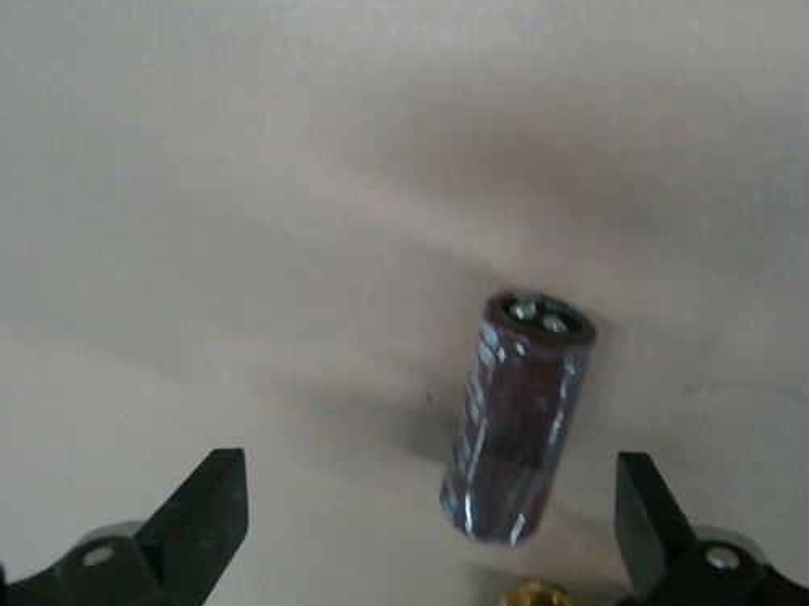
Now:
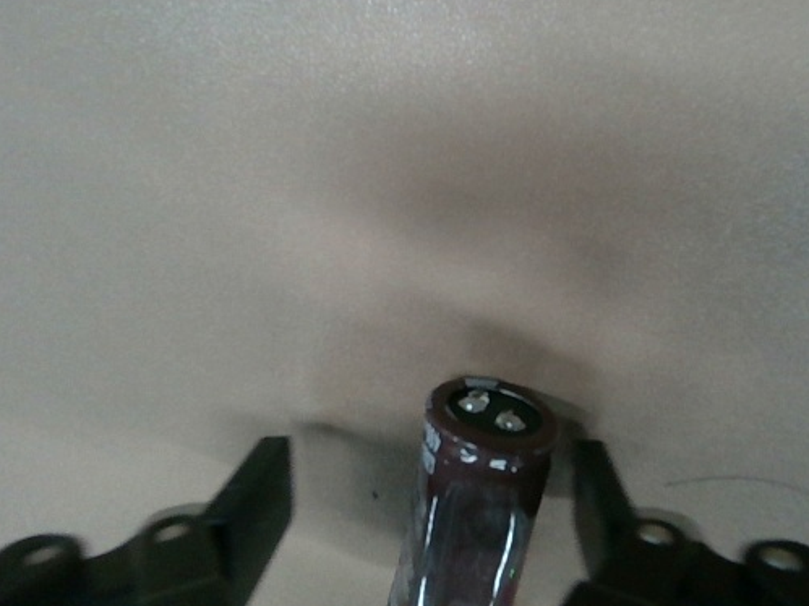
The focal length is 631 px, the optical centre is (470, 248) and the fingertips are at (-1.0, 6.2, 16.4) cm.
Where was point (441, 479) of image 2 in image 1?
[496, 370]
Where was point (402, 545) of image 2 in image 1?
[456, 436]
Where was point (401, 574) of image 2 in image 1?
[455, 457]
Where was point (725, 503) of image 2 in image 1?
[738, 406]
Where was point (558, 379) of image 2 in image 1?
[595, 298]
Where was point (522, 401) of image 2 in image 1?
[565, 312]
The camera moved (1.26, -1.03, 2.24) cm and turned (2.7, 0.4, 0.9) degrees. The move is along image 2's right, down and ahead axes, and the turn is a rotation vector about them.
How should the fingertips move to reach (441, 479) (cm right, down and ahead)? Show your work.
Same point in image 1: (496, 370)
Lens distortion: small
With the camera's turn undone = (496, 370) rotated by (-2.7, -0.4, -0.9) degrees = (494, 401)
Shift in y = 401 - 479 = -78 px
Pixels from centre = 401 - 248 = 153 px
Depth = (focal length * move down - pixels from centre * move ahead) / shift = (631 * (-1.03) - 153 * 2.24) / (-78) = (-649.93 - 342.72) / (-78) = -992.65 / (-78) = 12.7 cm
Right of the camera = (x - centre x) * depth / focal length = (441 - 470) * 12.7 / 631 = -0.6 cm
Down from the camera = (y - centre y) * depth / focal length = (479 - 248) * 12.7 / 631 = 4.6 cm
Offset = (right, down, depth) - fingertips = (-0.6, 4.6, 12.7) - (-1.0, 6.2, 16.4) = (0.4, -1.6, -3.7) cm
Between the fingers? no
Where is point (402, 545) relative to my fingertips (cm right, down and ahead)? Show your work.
Same point in image 1: (456, 436)
Lens distortion: small
With the camera's turn undone = (456, 436) rotated by (-2.7, -0.4, -0.9) degrees = (455, 469)
Shift in y = 469 - 545 = -76 px
Pixels from centre = 469 - 248 = 221 px
Depth = (focal length * move down - pixels from centre * move ahead) / shift = (631 * (-1.03) - 221 * 2.24) / (-76) = (-649.93 - 495.04) / (-76) = -1144.97 / (-76) = 15.1 cm
Right of the camera = (x - centre x) * depth / focal length = (402 - 470) * 15.1 / 631 = -1.6 cm
Down from the camera = (y - centre y) * depth / focal length = (545 - 248) * 15.1 / 631 = 7.1 cm
Offset = (right, down, depth) - fingertips = (-1.6, 7.1, 15.1) - (-1.0, 6.2, 16.4) = (-0.6, 0.9, -1.3) cm
Between the fingers? yes
